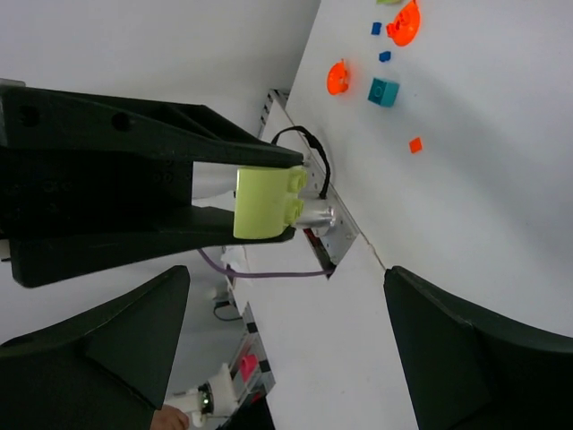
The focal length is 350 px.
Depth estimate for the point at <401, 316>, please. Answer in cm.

About 12.6 centimeters

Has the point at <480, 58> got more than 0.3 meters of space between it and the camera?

Yes

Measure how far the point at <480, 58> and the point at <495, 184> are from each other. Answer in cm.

About 13.4 centimeters

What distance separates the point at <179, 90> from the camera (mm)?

About 743 millimeters

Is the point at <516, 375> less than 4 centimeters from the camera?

No

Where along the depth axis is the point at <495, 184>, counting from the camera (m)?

About 0.360 meters

